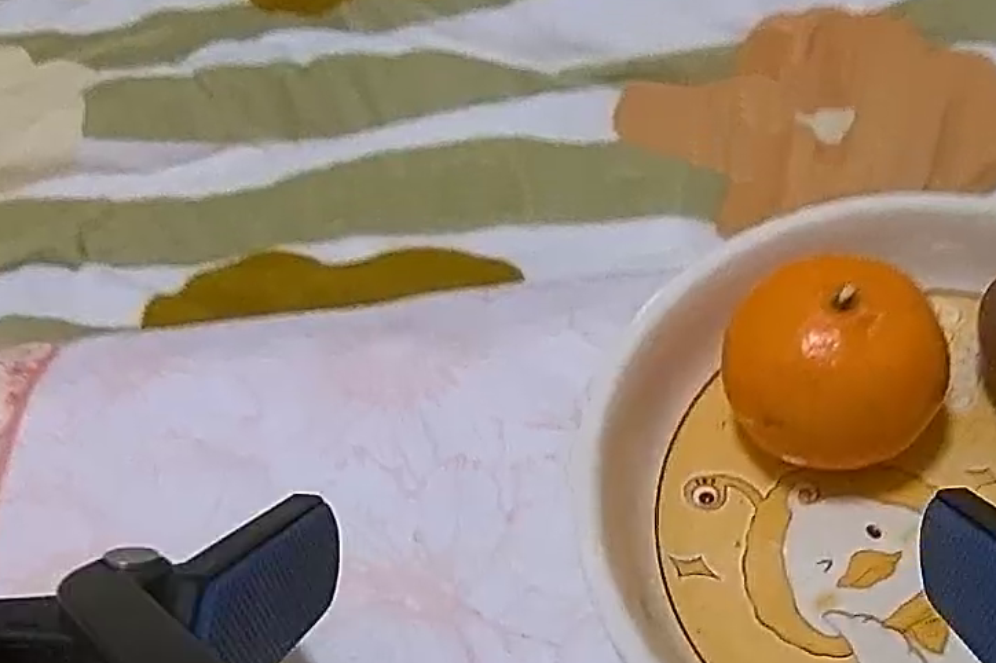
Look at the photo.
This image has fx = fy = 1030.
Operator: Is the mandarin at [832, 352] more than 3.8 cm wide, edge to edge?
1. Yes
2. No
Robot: 1
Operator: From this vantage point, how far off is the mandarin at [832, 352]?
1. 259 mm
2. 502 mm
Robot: 1
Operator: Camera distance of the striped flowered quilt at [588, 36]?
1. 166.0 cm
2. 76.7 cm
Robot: 2
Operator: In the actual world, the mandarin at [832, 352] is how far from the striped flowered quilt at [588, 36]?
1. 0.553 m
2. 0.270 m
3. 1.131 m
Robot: 1
